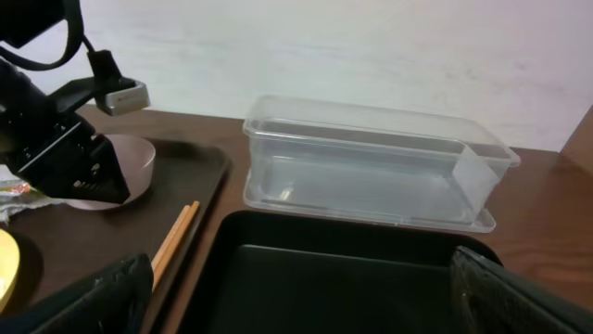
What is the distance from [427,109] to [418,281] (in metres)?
0.403

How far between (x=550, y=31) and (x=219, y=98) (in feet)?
1.994

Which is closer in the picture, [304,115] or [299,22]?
[299,22]

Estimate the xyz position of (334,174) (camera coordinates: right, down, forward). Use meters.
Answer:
(0.060, 0.014, 0.448)

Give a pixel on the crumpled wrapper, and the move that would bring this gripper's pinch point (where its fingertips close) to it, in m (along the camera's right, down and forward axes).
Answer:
(14, 191), offset (-0.307, -0.006, 0.233)

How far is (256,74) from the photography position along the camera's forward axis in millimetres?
577

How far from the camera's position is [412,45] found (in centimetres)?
53.7

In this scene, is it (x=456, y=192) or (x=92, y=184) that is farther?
(x=456, y=192)

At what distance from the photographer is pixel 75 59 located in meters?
0.578

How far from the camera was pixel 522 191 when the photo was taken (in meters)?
0.463

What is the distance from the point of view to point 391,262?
0.313m

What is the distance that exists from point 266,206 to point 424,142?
26.5cm

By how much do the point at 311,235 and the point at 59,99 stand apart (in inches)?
10.62

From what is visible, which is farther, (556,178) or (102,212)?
(556,178)

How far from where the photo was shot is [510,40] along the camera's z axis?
52.4cm

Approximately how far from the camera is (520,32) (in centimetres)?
51.7

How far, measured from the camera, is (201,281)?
0.243m

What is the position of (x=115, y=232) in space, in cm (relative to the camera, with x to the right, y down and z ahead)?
(-18.8, 7.0, 31.5)
